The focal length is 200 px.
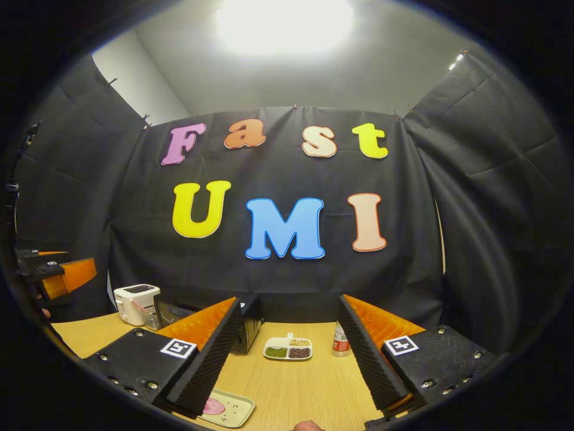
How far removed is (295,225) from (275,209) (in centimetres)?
11.8

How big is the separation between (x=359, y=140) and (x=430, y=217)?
1.907ft

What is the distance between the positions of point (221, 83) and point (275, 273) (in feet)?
8.032

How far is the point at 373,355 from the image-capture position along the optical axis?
0.062 m

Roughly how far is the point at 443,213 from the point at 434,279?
0.368 metres

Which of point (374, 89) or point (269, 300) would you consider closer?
point (269, 300)

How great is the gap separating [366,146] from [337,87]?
157.7cm

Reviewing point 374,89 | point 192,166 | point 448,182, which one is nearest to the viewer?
point 448,182

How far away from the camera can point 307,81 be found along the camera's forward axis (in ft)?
5.580

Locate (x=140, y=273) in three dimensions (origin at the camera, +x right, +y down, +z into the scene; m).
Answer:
(-0.816, 0.358, 0.788)

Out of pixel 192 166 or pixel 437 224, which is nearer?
pixel 437 224

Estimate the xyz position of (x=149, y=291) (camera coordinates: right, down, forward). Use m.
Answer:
(-0.558, 0.344, 0.563)

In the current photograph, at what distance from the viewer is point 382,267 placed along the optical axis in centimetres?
74.1

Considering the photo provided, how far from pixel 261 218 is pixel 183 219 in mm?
401

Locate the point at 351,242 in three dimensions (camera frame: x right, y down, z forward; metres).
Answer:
(0.277, 0.128, 0.776)

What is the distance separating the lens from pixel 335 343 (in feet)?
1.425

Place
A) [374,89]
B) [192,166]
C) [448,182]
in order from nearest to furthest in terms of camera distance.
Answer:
[448,182], [192,166], [374,89]

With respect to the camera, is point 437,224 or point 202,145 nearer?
point 437,224

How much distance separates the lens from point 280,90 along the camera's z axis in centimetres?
189.8

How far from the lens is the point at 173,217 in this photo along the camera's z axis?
848 mm

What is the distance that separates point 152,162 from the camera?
944 millimetres

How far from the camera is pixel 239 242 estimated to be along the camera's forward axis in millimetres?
801

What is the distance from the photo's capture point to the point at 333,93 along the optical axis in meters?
1.861
